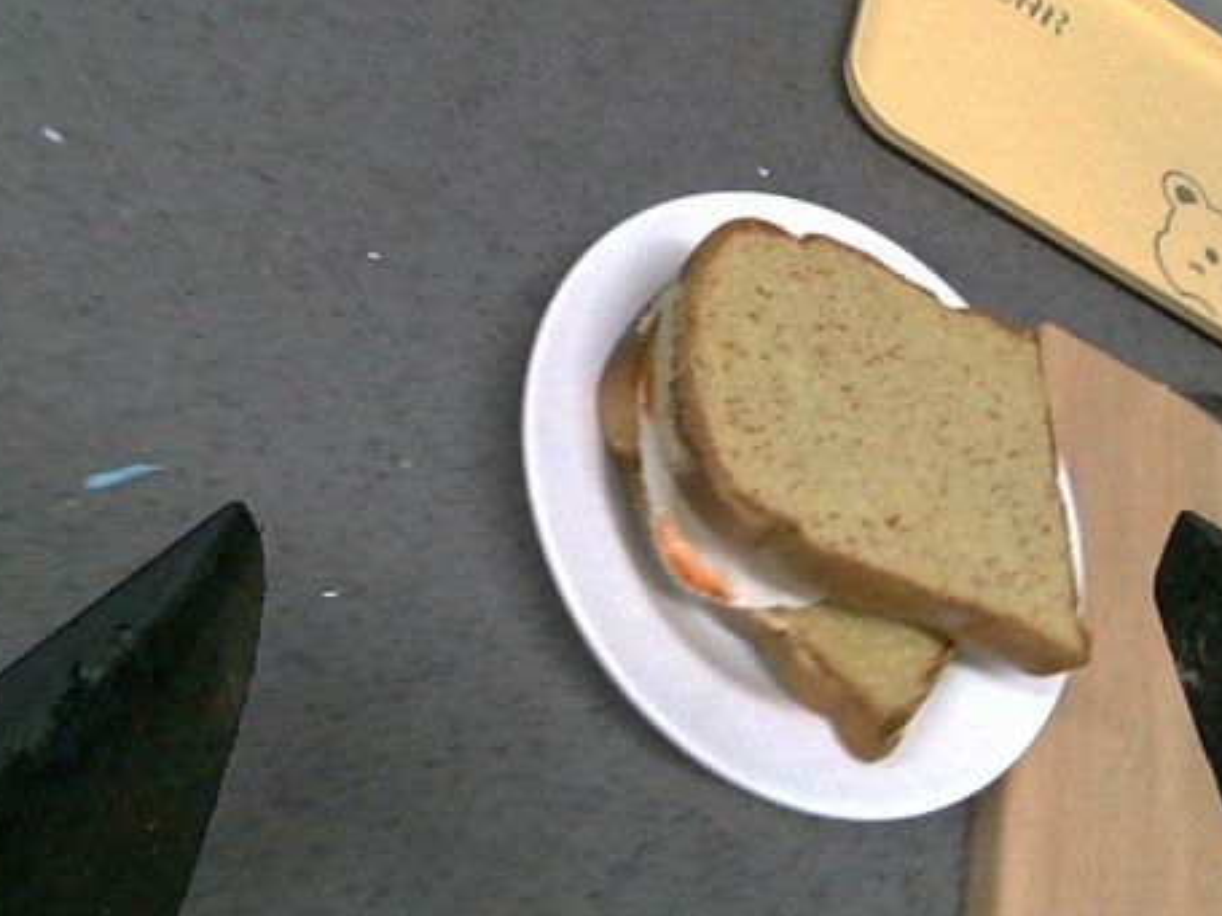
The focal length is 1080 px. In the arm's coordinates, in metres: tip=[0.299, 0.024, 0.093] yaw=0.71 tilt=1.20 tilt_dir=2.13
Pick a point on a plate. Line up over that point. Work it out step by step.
Plate: pixel (691, 675)
Spot straight below the gripper: (319, 904)
Gap right in the image ≈ 0.086 m
Gap up in the image ≈ 0.059 m
Image right, in the arm's axes = (cos(yaw), sin(yaw)) = (cos(0.71), sin(0.71)) = (0.758, 0.652)
Image up, in the arm's axes = (-sin(yaw), cos(yaw)) = (-0.652, 0.758)
Move = gap right × image right + gap up × image up = 0.086 × (0.758, 0.652) + 0.059 × (-0.652, 0.758) = (0.027, 0.101) m
New position = tip + move = (0.299, 0.024) + (0.027, 0.101) = (0.326, 0.125) m
Distance to move = √(0.027² + 0.101²) = 0.105 m
Lined up before the move (within 0.02 m)? 0.105 ≥ 0.02, so no
